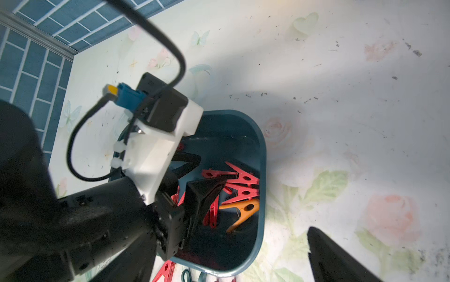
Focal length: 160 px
To close the gap between the orange clothespin at (249, 207) and the red clothespin at (166, 271) by moving only the red clothespin at (166, 271), which way should the arm slide it in the image, right or left?
Right
To crop away whatever lies beyond the red clothespin at (166, 271), on the side opposite the orange clothespin at (249, 207), which edge of the image would you trim, left or right?
Left
Using the usual image convention with the origin at the top-left corner, which has a smaller row index: the red clothespin at (166, 271) or the orange clothespin at (249, 207)?
The orange clothespin
